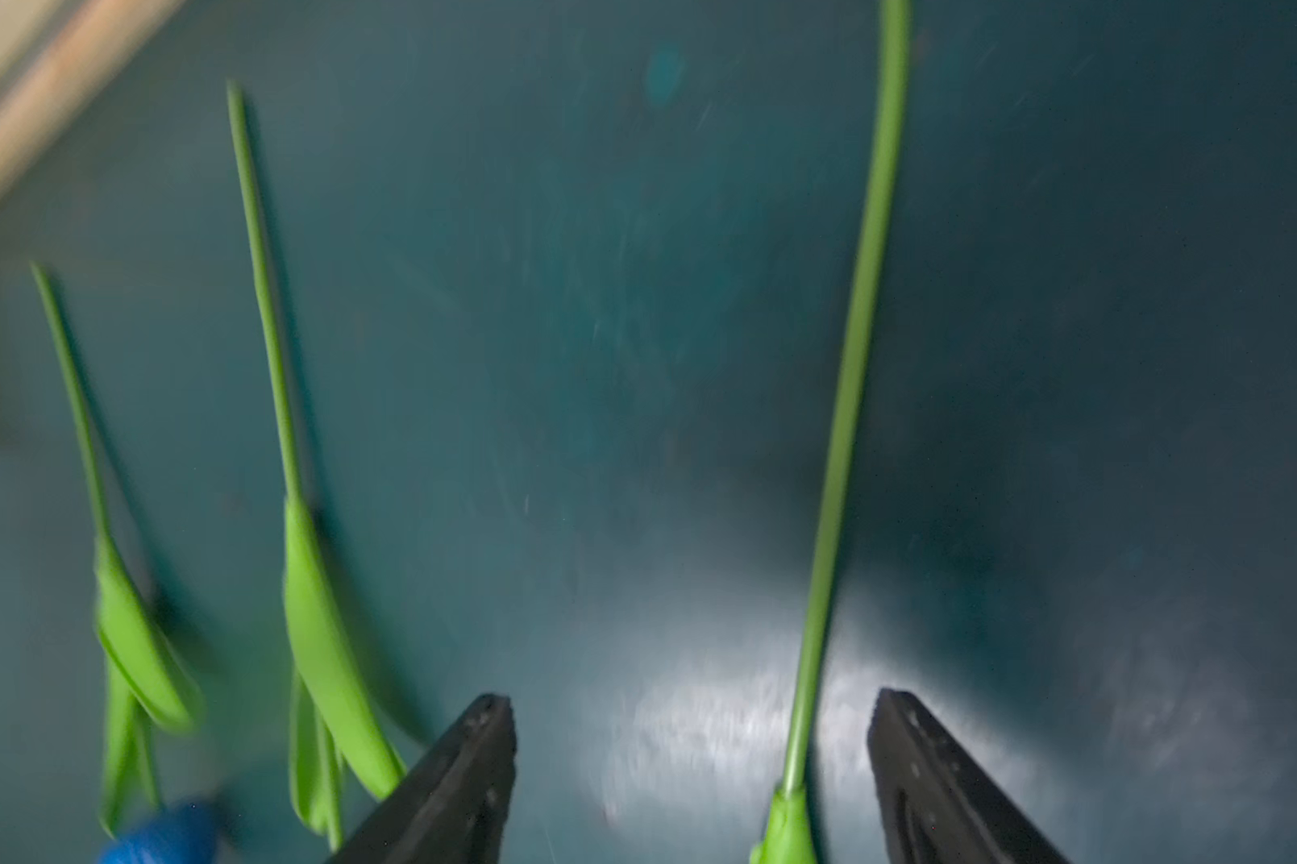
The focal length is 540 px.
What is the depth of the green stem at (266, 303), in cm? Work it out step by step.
Real size ≈ 17.0 cm
Edges: (233, 83), (296, 498)
Size in the image = sqrt((296 - 233)^2 + (498 - 83)^2) = 420 px
Distance from the camera = focal length * real size / size in the image = 540 * 17.0 / 420 = 21.9 cm
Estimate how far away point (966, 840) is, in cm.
6.2
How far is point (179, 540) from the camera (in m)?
0.259
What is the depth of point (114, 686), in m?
0.253
